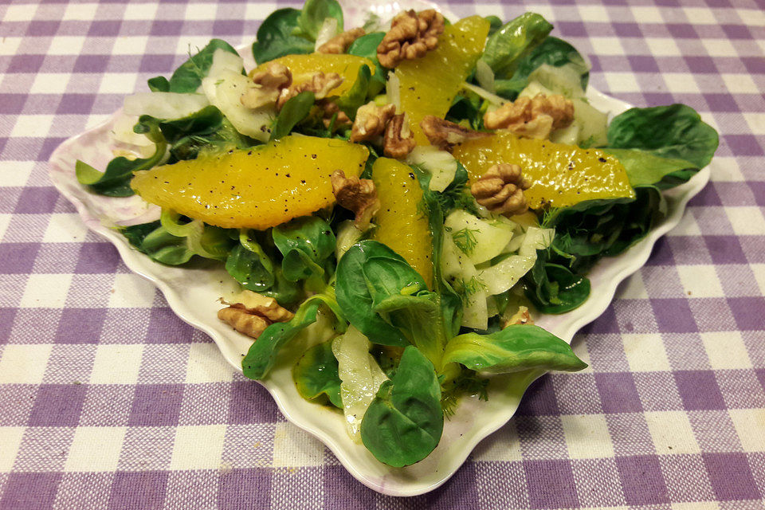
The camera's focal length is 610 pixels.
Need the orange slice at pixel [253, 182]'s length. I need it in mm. 62 millimetres end to end.
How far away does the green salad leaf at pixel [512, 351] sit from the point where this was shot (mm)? 149 millimetres.
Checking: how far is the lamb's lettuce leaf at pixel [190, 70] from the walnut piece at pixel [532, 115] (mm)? roughly 117 millimetres
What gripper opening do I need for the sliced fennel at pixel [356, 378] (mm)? Close to 12 millimetres.
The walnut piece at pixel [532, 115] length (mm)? Estimated 28 millimetres.
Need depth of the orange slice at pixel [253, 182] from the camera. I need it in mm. Close to 168 millimetres.
